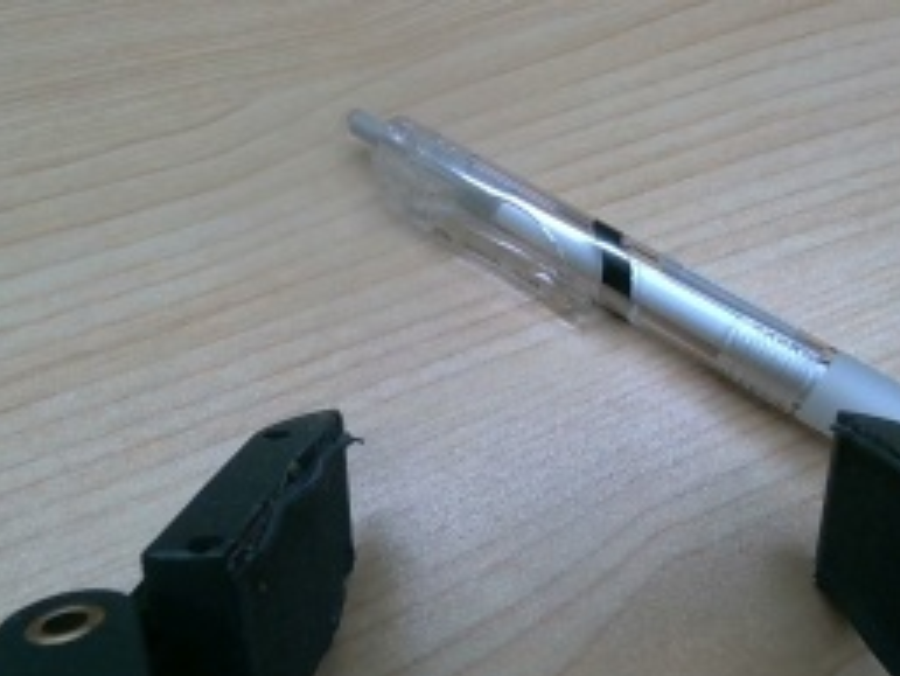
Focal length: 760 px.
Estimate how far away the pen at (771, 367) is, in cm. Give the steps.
True size ≈ 1.2 cm
Endpoints: (757, 394), (793, 326)
Apparent size = √((793 − 757)² + (394 − 326)²) = 77 px
Distance = focal length × true size ÷ apparent size = 760 × 1.2 ÷ 77 = 11.8 cm
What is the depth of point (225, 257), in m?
0.135
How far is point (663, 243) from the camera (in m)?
0.136
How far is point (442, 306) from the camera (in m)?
0.129
